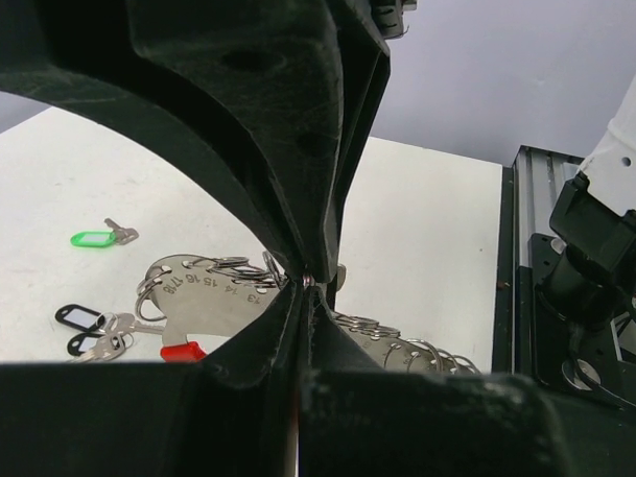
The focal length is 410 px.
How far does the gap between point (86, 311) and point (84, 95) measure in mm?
365

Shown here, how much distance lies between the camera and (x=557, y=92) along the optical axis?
21.73 inches

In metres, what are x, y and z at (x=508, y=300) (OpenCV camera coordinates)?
(0.192, 0.062, 0.411)

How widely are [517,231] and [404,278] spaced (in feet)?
0.559

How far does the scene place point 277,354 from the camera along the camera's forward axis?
0.083 metres

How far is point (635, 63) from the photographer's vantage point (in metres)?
0.503

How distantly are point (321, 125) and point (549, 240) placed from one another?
0.465 m

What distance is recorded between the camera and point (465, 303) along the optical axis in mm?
400

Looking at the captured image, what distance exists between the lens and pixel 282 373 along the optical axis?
0.072 m

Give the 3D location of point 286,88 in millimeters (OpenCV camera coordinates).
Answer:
(-5, -22, 61)

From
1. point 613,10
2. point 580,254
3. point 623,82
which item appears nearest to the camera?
point 580,254

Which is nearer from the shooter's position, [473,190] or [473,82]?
[473,190]

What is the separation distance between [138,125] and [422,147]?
1.893 ft

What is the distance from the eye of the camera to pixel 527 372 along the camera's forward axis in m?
0.346

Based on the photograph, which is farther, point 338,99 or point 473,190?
point 473,190

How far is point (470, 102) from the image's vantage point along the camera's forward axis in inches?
23.54

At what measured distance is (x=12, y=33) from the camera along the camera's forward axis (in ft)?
0.169

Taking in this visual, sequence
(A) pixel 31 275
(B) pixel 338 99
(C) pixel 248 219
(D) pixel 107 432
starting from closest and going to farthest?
(D) pixel 107 432 → (B) pixel 338 99 → (C) pixel 248 219 → (A) pixel 31 275

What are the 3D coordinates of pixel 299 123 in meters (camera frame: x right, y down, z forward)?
(-0.003, -0.021, 0.077)

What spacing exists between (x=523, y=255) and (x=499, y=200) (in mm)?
97

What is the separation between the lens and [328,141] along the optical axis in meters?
0.084

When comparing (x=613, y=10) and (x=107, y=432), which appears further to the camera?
(x=613, y=10)

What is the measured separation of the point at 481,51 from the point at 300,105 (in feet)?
1.900
